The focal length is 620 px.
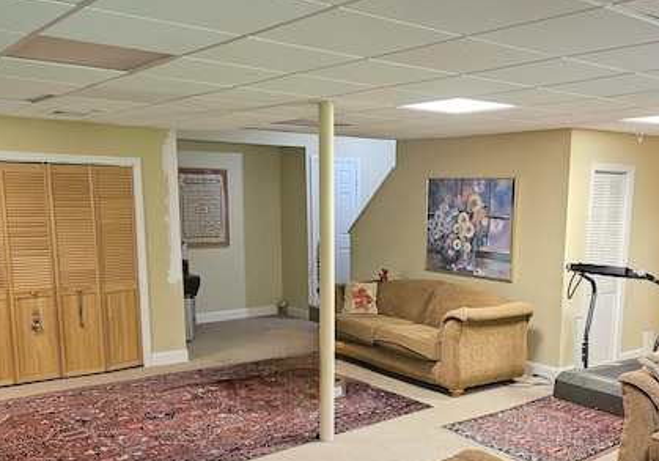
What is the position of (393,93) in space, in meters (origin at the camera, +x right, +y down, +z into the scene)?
(0.40, -0.82, 3.76)

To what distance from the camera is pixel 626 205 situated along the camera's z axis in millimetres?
5810

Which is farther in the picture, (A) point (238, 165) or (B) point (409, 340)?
(A) point (238, 165)

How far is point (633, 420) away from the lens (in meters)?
3.21

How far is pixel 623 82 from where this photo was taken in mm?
3171

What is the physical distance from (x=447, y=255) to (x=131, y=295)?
3195 millimetres

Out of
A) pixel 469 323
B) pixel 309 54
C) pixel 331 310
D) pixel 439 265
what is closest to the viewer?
pixel 309 54

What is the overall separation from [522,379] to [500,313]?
82cm

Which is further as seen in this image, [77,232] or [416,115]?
[77,232]

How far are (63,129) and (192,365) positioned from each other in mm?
2449

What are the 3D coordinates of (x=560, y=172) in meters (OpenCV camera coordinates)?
(2.09, -0.53, 5.41)

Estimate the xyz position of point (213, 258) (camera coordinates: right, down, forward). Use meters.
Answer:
(-1.50, 0.38, 8.22)

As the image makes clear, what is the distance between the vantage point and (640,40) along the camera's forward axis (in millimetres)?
2304

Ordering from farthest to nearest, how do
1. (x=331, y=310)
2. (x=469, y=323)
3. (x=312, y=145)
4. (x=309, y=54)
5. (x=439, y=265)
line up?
1. (x=312, y=145)
2. (x=439, y=265)
3. (x=469, y=323)
4. (x=331, y=310)
5. (x=309, y=54)

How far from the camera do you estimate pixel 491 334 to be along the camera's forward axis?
5250mm

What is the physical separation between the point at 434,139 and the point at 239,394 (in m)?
3.39

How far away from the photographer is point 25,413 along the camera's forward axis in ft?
15.8

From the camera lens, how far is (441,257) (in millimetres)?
6581

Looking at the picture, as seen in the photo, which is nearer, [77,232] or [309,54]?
[309,54]

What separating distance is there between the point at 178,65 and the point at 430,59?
3.96 ft

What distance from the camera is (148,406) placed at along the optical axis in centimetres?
492

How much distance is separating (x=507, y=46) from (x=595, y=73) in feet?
2.44

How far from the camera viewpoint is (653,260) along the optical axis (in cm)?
613
